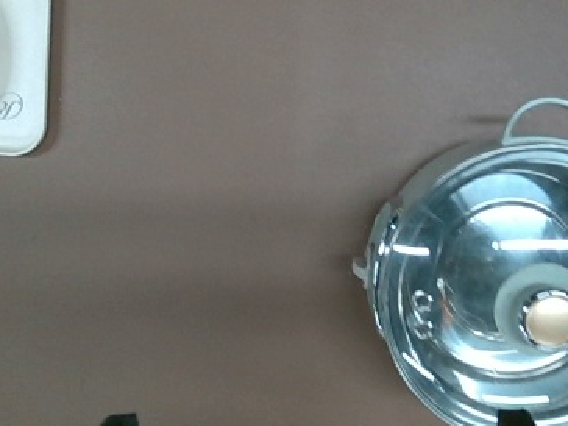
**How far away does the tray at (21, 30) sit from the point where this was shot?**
24.6 in.

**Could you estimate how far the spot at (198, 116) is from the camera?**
24.0 in.

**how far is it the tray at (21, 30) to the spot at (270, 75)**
9.9 in.

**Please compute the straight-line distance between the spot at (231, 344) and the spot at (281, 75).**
10.9 in.

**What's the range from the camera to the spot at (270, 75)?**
23.3 in.

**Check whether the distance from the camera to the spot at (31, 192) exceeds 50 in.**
No.

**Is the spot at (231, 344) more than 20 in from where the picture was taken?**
Yes.

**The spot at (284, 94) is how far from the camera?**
23.3 in.

